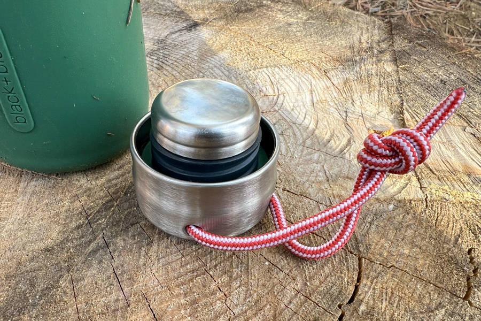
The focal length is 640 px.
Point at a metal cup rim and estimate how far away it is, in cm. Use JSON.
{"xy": [198, 184], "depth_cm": 28.6}
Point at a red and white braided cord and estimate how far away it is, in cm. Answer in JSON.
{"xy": [364, 188], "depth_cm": 29.7}
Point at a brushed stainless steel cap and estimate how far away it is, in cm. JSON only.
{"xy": [205, 119], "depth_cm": 28.5}
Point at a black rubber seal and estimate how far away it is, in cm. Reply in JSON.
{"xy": [206, 166], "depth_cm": 29.4}
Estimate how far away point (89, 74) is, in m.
0.32
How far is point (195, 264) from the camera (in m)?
0.30
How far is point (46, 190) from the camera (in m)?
0.33
